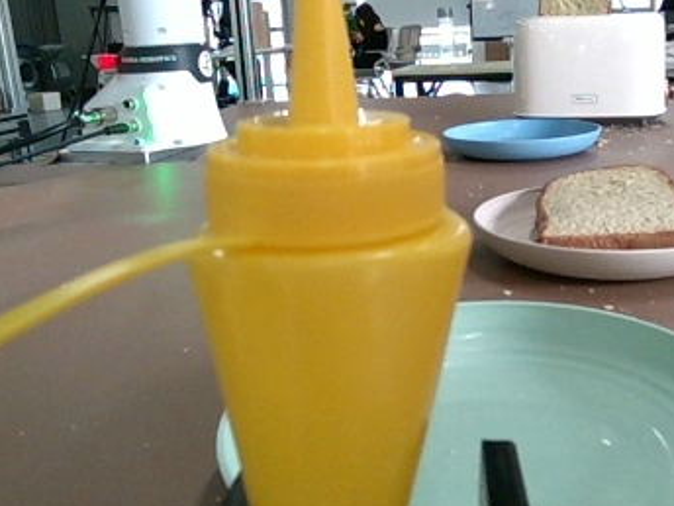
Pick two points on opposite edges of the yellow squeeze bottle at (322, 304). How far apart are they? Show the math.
Real size ≈ 3.2 cm
Endpoints: (199, 293), (451, 316)
Size in the image = √((451 - 199)² + (316 - 293)²) = 253 px
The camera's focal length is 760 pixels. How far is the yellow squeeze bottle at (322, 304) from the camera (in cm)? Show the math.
Distance = focal length × real size / size in the image = 760 × 3.2 / 253 = 9.6 cm
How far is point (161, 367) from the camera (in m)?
0.39
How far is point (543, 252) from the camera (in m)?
0.47
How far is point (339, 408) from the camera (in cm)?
9.5
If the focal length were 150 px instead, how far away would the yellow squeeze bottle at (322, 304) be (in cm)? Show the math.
Distance = focal length × real size / size in the image = 150 × 3.2 / 253 = 1.9 cm
